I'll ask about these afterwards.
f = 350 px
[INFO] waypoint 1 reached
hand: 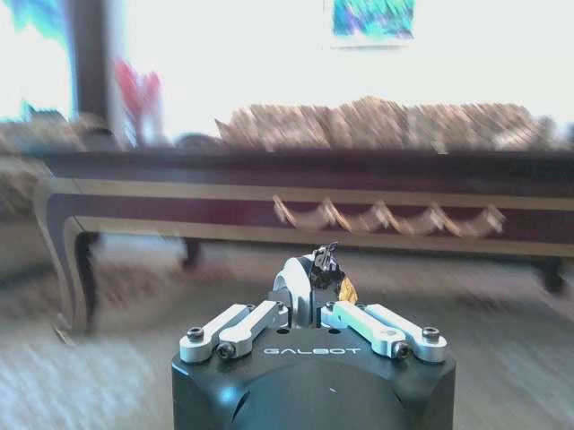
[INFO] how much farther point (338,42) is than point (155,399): 174.4 cm.
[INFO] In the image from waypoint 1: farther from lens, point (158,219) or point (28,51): Point (28,51).
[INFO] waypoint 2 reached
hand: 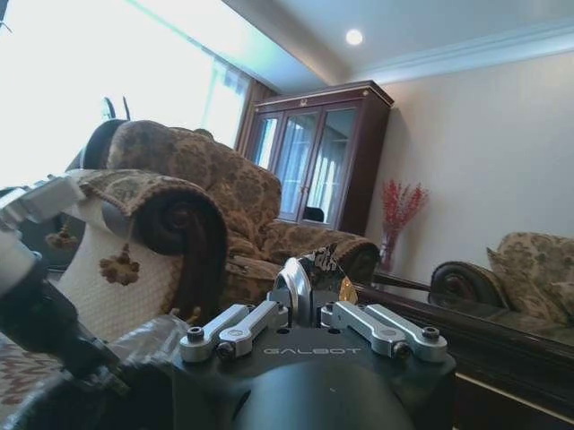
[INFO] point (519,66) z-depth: 271.0 cm.
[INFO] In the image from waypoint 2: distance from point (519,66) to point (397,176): 124.0 cm.
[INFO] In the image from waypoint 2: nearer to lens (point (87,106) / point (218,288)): Point (218,288).
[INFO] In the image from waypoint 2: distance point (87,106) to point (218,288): 269.9 cm.
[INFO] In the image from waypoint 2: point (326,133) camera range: 341.9 cm.
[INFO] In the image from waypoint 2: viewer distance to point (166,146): 160.1 cm.
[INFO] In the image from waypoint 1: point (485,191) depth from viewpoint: 72.3 cm.
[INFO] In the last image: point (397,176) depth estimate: 322.2 cm.
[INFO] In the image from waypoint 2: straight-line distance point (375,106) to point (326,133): 52.0 cm.
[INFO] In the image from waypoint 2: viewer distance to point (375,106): 321.5 cm.
